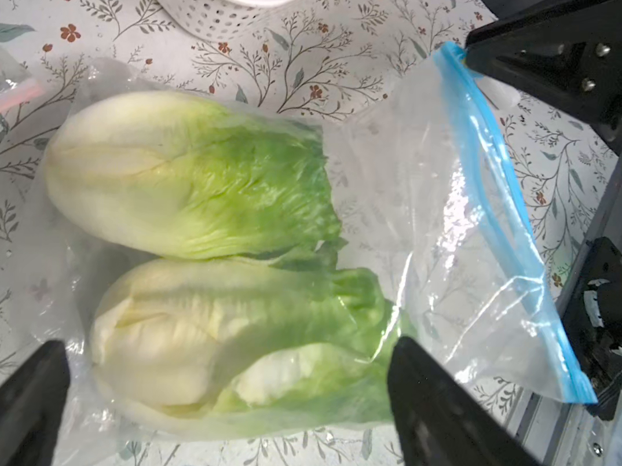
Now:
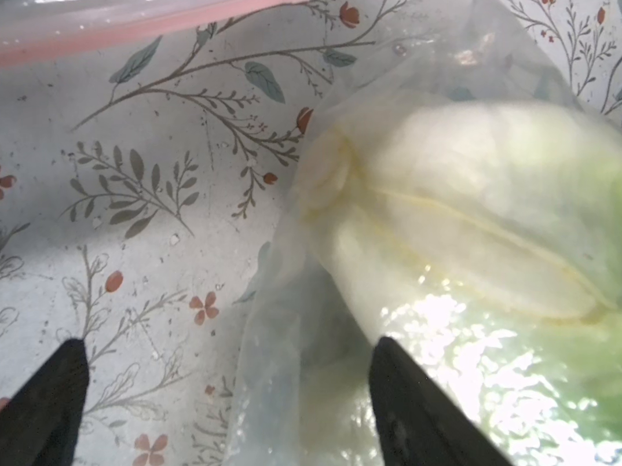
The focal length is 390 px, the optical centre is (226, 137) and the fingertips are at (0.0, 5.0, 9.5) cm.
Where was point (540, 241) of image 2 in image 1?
[132, 146]
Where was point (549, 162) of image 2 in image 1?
[142, 116]
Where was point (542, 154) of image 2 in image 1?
[144, 115]
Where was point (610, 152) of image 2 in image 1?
[182, 104]
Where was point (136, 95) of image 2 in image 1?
out of view
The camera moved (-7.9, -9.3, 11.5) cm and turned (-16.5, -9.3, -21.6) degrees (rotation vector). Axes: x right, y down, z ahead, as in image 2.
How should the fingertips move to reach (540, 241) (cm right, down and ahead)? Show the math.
Same point in image 1: (132, 146)
Lens distortion: small
Without the rotation = (132, 146) rotated by (16.5, 9.3, 21.6) degrees = (218, 10)
Parallax in x = 218 − 540 = -322 px
Pixels from centre = 218 − 226 = -8 px
Depth = (focal length × move right − pixels from centre × move ahead) ÷ parallax = (390 × (-7.9) − (-8) × 11.5) ÷ (-322) = (-3081 − (-92)) ÷ (-322) = -2989 ÷ (-322) = 9.3 cm
Right of the camera ≈ 7.5 cm
Down from the camera ≈ 2.3 cm
Offset = (right, down, depth) − fingertips = (7.5, 2.3, 9.3) − (0.0, 5.0, 9.5) = (7.5, -2.7, -0.2) cm
Would the fingertips close on that exact spot? no
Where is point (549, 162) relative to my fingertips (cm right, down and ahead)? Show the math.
Same point in image 1: (142, 116)
Lens distortion: small
Without the rotation = (142, 116) rotated by (16.5, 9.3, 21.6) degrees = (238, -17)
Parallax in x = 238 − 549 = -311 px
Pixels from centre = 238 − 226 = 12 px
Depth = (focal length × move right − pixels from centre × move ahead) ÷ parallax = (390 × (-7.9) − 12 × 11.5) ÷ (-311) = (-3081 − 138) ÷ (-311) = -3219 ÷ (-311) = 10.4 cm
Right of the camera = (x − centre x) × depth ÷ focal length = (549 − 226) × 10.4 ÷ 390 = 8.6 cm
Down from the camera = (y − centre y) × depth ÷ focal length = (162 − 137) × 10.4 ÷ 390 = 0.7 cm
Offset = (right, down, depth) − fingertips = (8.6, 0.7, 10.4) − (0.0, 5.0, 9.5) = (8.6, -4.3, 0.9) cm
Would the fingertips close on that exact spot? no
